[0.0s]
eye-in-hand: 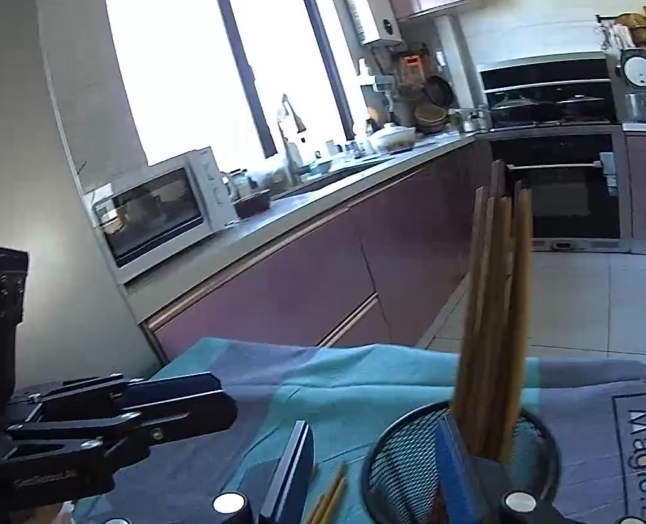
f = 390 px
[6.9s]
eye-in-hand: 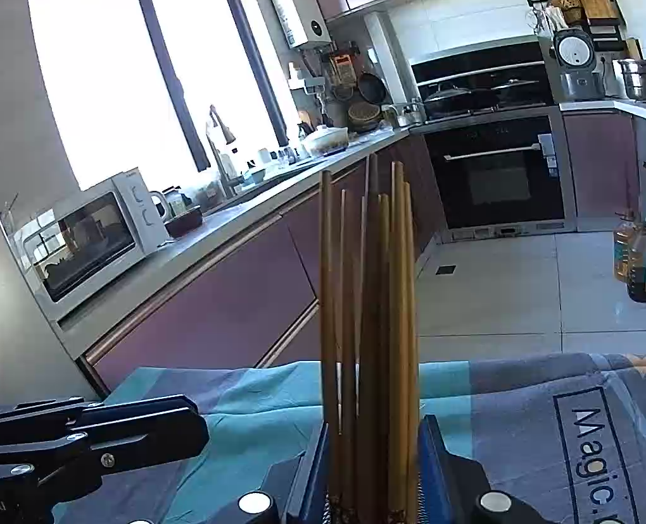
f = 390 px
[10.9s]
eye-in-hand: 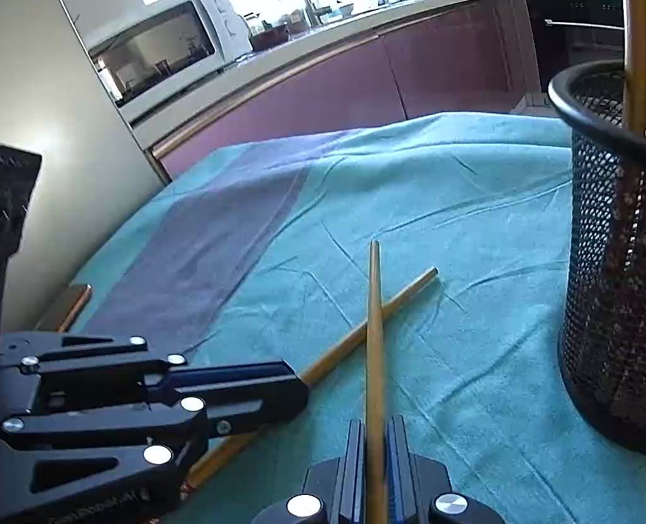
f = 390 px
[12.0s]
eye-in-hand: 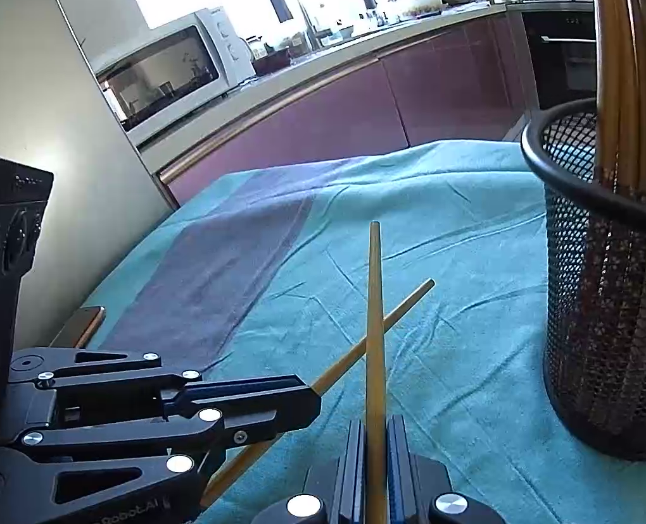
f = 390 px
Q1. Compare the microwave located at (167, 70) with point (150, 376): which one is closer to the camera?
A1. Point (150, 376)

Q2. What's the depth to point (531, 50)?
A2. 176 cm

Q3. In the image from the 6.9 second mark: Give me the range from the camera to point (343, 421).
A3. 15 cm

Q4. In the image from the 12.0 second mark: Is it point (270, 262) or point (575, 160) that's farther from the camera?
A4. Point (270, 262)

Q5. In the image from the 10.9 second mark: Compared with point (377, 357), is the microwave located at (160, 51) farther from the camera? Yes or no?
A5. Yes

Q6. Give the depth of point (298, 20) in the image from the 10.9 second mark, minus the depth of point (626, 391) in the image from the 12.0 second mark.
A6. 124 cm

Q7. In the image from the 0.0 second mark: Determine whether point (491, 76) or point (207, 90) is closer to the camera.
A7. Point (207, 90)

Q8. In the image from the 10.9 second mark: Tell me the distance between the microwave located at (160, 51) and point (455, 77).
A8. 105 cm

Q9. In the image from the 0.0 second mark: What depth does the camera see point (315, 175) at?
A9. 177 cm

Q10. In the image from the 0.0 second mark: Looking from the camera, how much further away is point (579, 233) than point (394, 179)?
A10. 54 cm

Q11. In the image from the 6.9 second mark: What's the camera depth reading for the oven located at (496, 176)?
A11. 211 cm

